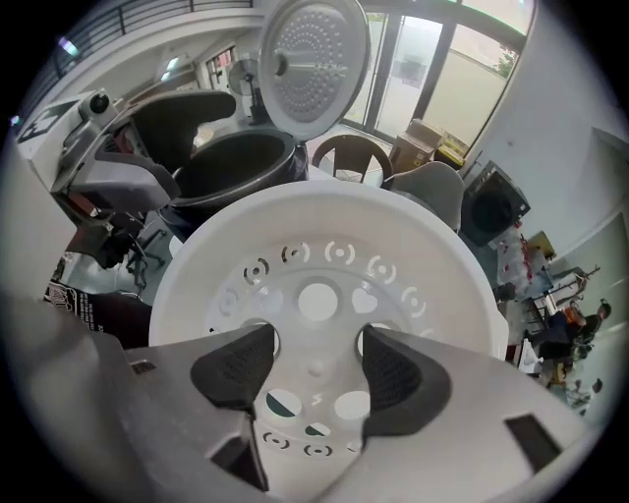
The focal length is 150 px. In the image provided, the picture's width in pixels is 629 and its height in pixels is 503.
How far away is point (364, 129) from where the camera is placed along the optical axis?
2.635 meters

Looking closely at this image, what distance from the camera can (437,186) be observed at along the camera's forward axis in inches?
29.30

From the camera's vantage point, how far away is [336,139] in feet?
3.030

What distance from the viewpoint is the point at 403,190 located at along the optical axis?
0.862 meters

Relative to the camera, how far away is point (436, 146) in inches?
61.38

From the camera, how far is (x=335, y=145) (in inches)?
37.73

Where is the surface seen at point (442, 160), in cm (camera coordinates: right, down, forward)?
(188.5, -143.1, 160.7)

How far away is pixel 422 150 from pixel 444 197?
1.435 meters

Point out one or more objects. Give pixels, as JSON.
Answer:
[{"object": "tray", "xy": [323, 256]}]

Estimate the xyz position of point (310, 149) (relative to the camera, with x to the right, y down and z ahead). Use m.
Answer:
(-0.118, -1.807, 2.222)

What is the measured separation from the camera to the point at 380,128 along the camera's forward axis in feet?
7.874

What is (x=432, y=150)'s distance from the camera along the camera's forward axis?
1549mm

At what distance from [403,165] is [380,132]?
141.9cm
